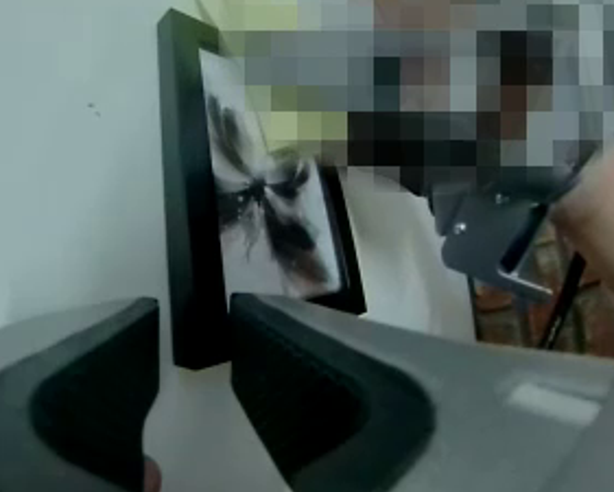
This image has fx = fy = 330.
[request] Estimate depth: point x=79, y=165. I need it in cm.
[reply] 8.8
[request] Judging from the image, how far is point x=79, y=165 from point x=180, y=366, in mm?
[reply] 75
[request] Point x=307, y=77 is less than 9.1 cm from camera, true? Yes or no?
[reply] No.
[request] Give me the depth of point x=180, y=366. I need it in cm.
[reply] 10.6
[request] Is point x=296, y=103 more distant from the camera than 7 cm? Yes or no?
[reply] Yes.
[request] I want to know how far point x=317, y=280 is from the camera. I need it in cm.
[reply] 16.7
